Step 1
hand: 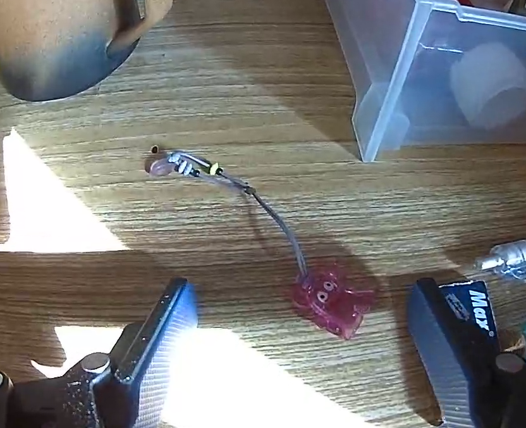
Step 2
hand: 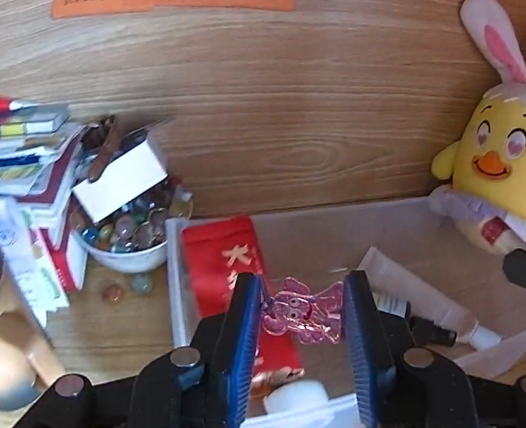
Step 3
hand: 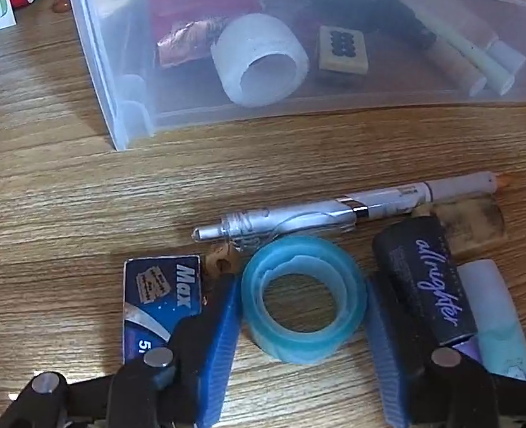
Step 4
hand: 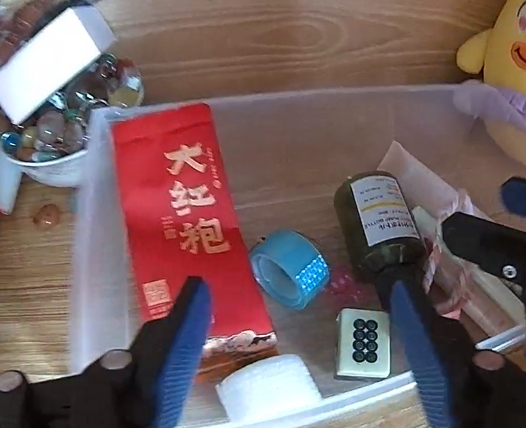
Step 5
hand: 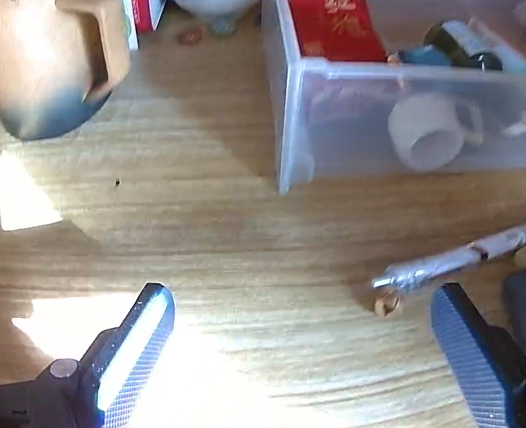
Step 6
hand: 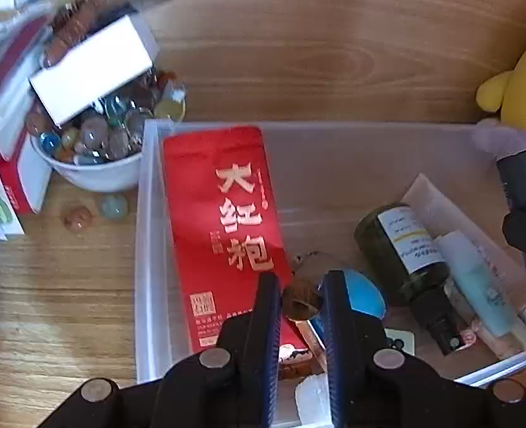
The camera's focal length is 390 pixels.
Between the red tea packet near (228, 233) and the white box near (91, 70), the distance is 0.123 m.
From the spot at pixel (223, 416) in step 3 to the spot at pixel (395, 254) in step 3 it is 0.076 m.
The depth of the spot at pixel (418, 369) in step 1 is 0.116 m.
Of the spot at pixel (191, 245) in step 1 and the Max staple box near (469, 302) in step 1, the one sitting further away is the spot at pixel (191, 245) in step 1.
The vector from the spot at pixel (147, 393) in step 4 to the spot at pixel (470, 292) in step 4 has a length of 0.186 m.
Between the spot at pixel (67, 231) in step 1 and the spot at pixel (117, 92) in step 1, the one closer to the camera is the spot at pixel (67, 231) in step 1.
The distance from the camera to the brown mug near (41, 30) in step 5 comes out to 0.161 m.
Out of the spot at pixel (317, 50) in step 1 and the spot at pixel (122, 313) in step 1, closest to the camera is the spot at pixel (122, 313) in step 1.
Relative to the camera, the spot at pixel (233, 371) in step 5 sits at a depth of 0.149 m.
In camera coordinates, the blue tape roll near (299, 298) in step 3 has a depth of 0.134 m.
